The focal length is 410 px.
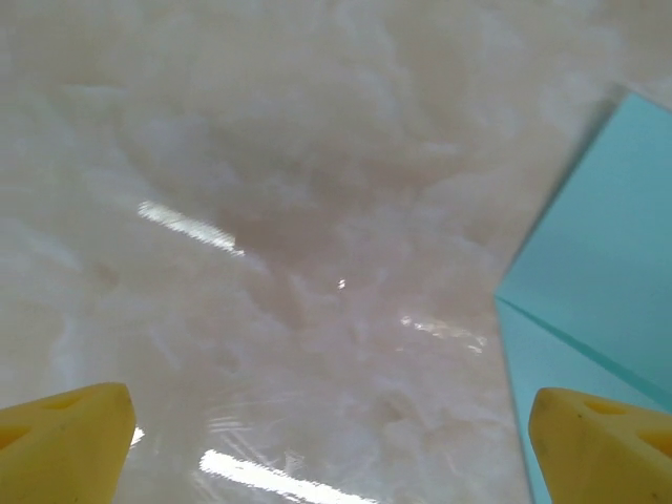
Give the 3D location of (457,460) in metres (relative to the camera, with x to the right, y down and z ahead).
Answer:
(0.054, 0.086, 0.172)

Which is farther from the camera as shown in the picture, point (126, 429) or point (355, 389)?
point (355, 389)

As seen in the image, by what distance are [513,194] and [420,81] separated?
0.195 feet

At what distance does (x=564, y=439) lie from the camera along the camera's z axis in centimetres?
8.1

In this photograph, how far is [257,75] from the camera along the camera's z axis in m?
0.154

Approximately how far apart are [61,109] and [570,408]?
17.7 centimetres

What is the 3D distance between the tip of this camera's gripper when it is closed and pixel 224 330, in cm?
7.6

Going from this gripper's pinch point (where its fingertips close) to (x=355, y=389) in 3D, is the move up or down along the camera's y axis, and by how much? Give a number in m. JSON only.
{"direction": "down", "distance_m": 0.019}

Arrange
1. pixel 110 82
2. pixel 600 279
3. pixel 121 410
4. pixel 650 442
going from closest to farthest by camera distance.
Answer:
pixel 650 442, pixel 121 410, pixel 110 82, pixel 600 279

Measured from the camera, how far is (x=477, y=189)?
167 millimetres

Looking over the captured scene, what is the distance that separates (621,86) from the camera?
17.2 cm

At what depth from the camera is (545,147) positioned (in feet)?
0.556

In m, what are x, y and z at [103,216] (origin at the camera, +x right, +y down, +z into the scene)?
(-0.082, -0.014, 0.150)

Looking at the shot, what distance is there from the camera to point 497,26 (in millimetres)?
164

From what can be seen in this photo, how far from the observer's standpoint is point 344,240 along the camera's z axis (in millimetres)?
161

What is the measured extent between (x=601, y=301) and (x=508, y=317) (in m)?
0.043

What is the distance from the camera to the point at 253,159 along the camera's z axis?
0.155 meters

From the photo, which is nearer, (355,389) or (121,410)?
(121,410)

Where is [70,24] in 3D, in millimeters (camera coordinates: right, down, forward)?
(-92, -82, 145)

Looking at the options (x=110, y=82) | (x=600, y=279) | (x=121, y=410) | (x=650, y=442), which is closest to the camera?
(x=650, y=442)

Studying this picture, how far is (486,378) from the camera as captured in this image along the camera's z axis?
17.2 centimetres

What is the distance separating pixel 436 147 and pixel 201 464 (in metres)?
0.155

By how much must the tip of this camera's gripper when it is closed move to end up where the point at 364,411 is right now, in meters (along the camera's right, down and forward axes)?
(0.014, 0.028, 0.072)

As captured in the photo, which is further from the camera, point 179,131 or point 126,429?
point 179,131

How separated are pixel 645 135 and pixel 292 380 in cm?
18.0

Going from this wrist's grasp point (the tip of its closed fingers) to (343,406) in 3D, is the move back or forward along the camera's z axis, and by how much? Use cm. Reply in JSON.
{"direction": "forward", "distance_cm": 7.1}

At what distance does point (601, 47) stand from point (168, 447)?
0.237m
